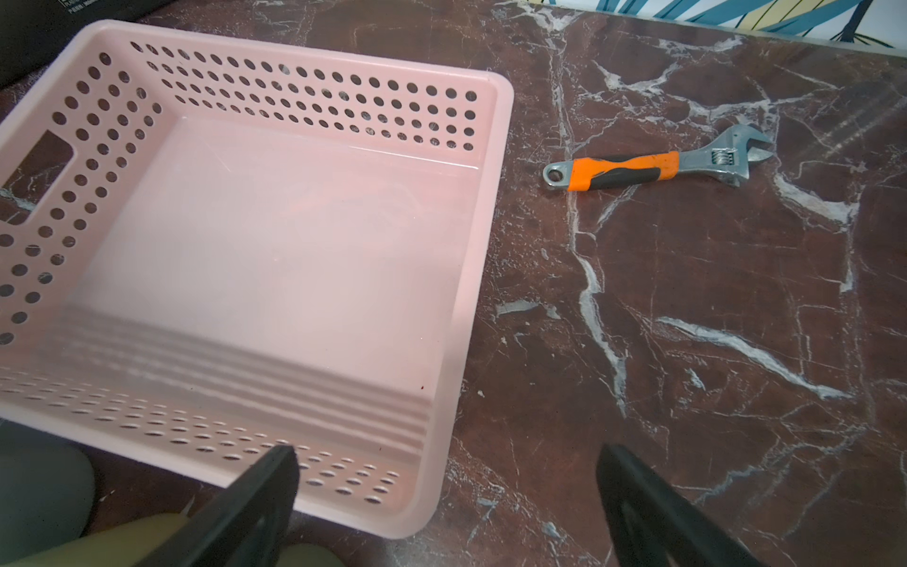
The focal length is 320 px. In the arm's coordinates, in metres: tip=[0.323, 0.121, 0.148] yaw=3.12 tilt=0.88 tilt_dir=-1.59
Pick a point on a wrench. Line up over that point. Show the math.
Wrench: at (723, 160)
Going straight down, the gripper lands at: (448, 450)
Offset right in the image ≈ 0.239 m
Offset up in the image ≈ 0.209 m
Image right, in the arm's axes = (cos(yaw), sin(yaw)) = (cos(3.12), sin(3.12)) = (-1.000, 0.022)
Image up, in the arm's axes = (-sin(yaw), cos(yaw)) = (-0.022, -1.000)
Move = offset right × image right + offset up × image up = 0.239 × (-1.000, 0.022) + 0.209 × (-0.022, -1.000) = (-0.244, -0.204) m
New position = tip + move = (0.323, 0.121) + (-0.244, -0.204) = (0.079, -0.083) m
Length of the move = √((-0.244)² + (-0.204)²) = 0.318 m
Lined up before moving (within 0.02 m)? 0.318 ≥ 0.02, so no
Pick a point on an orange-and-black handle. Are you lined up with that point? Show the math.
Orange-and-black handle: at (584, 174)
Going straight down, the gripper lands at: (448, 450)
Offset right in the image ≈ 0.115 m
Offset up in the image ≈ 0.195 m
Image right, in the arm's axes = (cos(yaw), sin(yaw)) = (cos(3.12), sin(3.12)) = (-1.000, 0.022)
Image up, in the arm's axes = (-sin(yaw), cos(yaw)) = (-0.022, -1.000)
Move = offset right × image right + offset up × image up = 0.115 × (-1.000, 0.022) + 0.195 × (-0.022, -1.000) = (-0.119, -0.192) m
New position = tip + move = (0.323, 0.121) + (-0.119, -0.192) = (0.204, -0.071) m
Length of the move = √((-0.119)² + (-0.192)²) = 0.226 m
Lined up (within 0.02 m)? 0.226 ≥ 0.02, so no
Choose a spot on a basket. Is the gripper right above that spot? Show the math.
Basket: at (243, 254)
Going straight down, the gripper lands at: (448, 450)
Offset right in the image ≈ -0.174 m
Offset up in the image ≈ 0.132 m
Image right, in the arm's axes = (cos(yaw), sin(yaw)) = (cos(3.12), sin(3.12)) = (-1.000, 0.022)
Image up, in the arm's axes = (-sin(yaw), cos(yaw)) = (-0.022, -1.000)
Move = offset right × image right + offset up × image up = -0.174 × (-1.000, 0.022) + 0.132 × (-0.022, -1.000) = (0.171, -0.136) m
New position = tip + move = (0.323, 0.121) + (0.171, -0.136) = (0.494, -0.015) m
Length of the move = √(0.171² + (-0.136)²) = 0.218 m
Lined up (within 0.02 m)? 0.218 ≥ 0.02, so no
